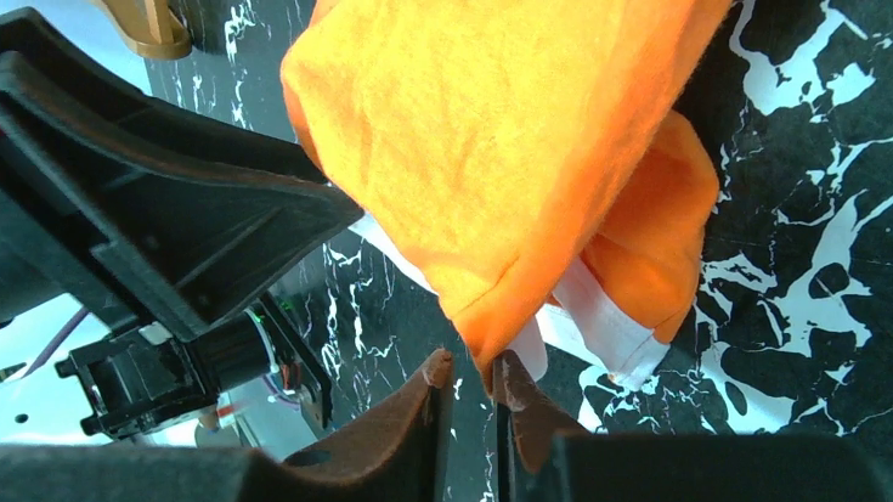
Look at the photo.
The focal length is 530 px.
Q: what's the side-to-side gap from the fingers to the orange cloth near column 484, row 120
A: 0.5 centimeters right
Q: How much does the wrist need to advance for the fingertips to be even with the orange cloth?
A) 1.5 centimeters
B) 3.1 centimeters
A: B
